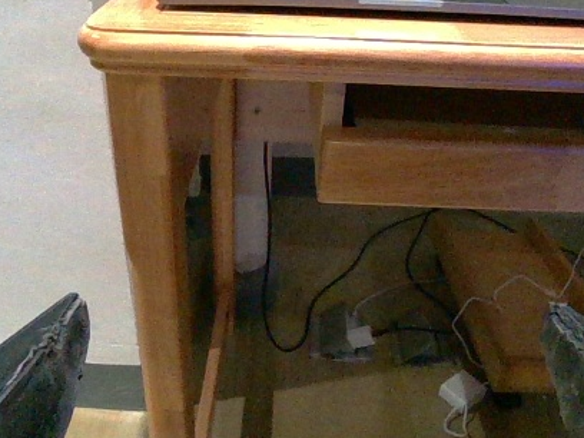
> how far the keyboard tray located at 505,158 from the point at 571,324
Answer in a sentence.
distance from the keyboard tray located at 505,158 to the point at 571,324 is roughly 10.9in
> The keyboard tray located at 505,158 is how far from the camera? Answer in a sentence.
From where the picture was taken, the keyboard tray located at 505,158 is about 13.9in away.
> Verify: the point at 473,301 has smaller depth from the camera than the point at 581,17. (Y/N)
N
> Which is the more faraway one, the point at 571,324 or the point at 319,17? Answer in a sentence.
In terms of distance to the camera, between the point at 571,324 and the point at 319,17 the larger belongs to the point at 319,17.
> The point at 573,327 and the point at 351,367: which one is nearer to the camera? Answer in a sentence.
Checking the point at 573,327 against the point at 351,367, the one with less depth is the point at 573,327.
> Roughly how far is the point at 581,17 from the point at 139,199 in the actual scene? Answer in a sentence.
In the real scene, the point at 581,17 and the point at 139,199 are separated by 12.0in, point to point.
